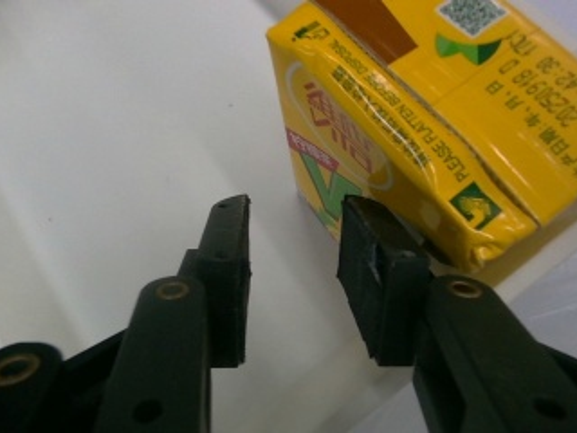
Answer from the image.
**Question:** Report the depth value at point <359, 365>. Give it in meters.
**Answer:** Somewhere near 0.158 meters.

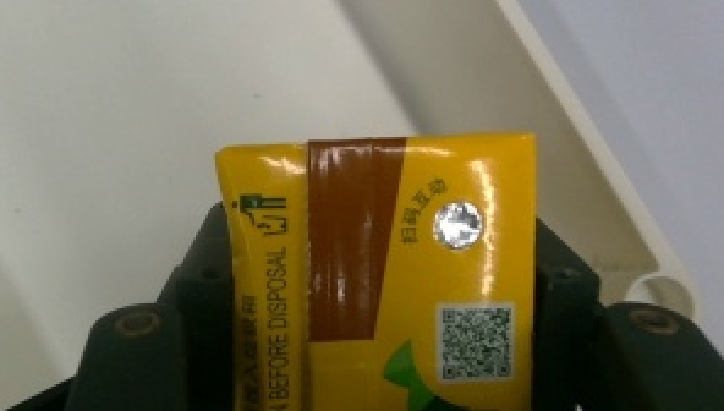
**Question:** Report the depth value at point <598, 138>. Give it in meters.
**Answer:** Somewhere near 0.134 meters.

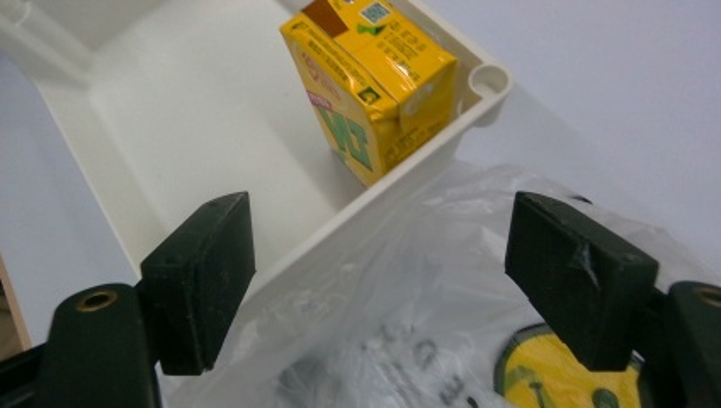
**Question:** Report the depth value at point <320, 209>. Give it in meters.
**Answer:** Somewhere near 0.234 meters.

